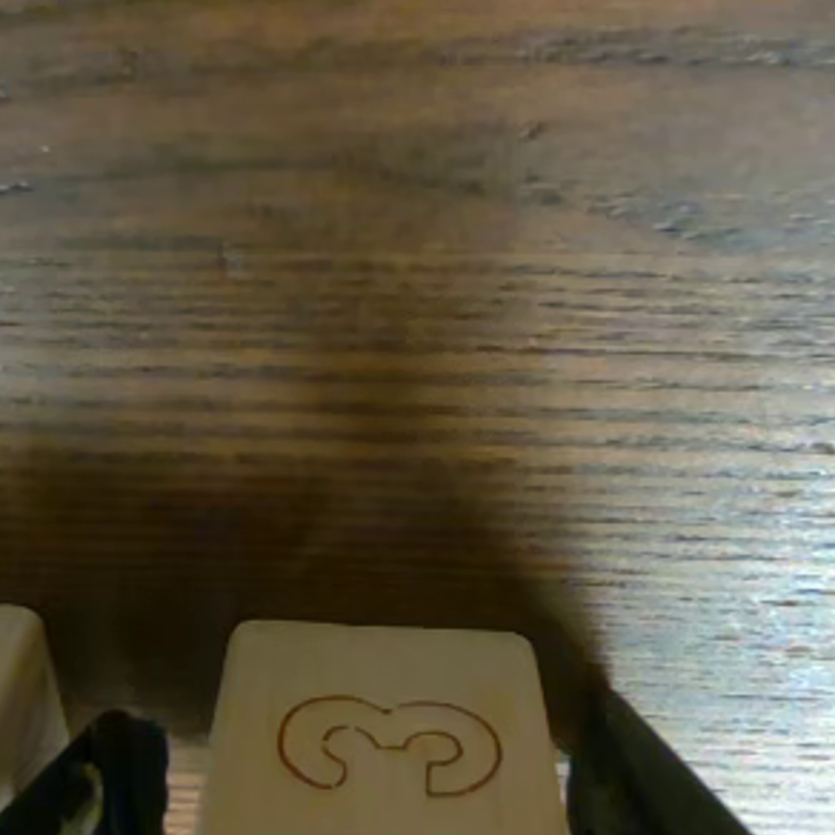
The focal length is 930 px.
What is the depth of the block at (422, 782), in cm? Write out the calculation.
True size ≈ 2.9 cm
Edge pixels: (207, 782), (559, 782)
Apparent size = 559 - 207 = 352 px
Depth = focal length · true size / apparent size = 930 · 2.9 / 352 = 7.7 cm
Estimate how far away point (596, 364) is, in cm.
7.5
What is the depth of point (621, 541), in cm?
8.4
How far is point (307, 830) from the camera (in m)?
0.071
